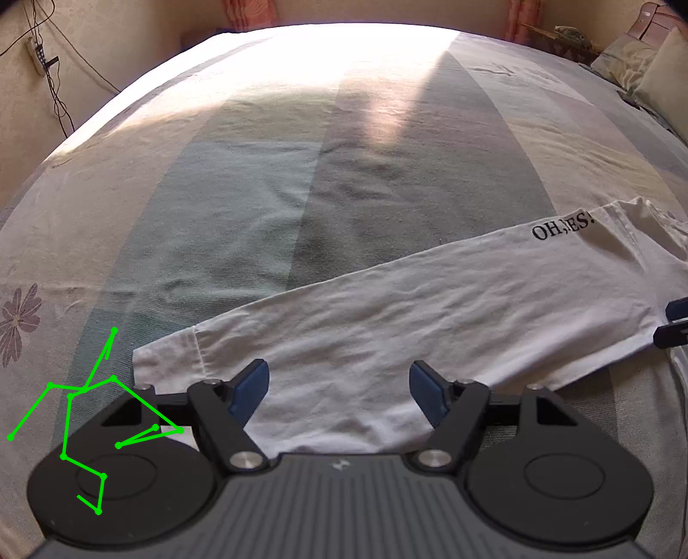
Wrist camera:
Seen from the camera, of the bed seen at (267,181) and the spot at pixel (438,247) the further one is the bed seen at (267,181).
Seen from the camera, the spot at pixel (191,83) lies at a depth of 52.1cm.
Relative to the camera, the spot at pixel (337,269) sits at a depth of 22.4cm.
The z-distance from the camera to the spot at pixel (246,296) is 21.4cm.
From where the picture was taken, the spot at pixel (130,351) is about 19.1cm away.
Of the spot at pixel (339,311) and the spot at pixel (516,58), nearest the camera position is the spot at pixel (339,311).
